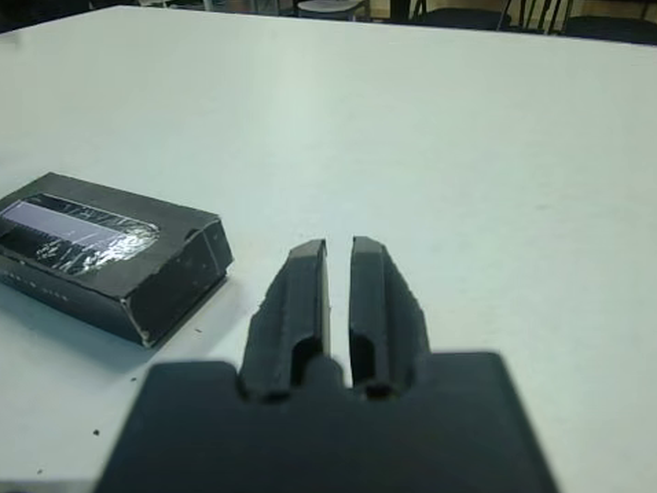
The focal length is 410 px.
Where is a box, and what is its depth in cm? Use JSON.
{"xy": [90, 272], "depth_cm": 15.5}
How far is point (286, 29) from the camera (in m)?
0.567
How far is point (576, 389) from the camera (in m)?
0.144
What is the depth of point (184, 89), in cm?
39.7
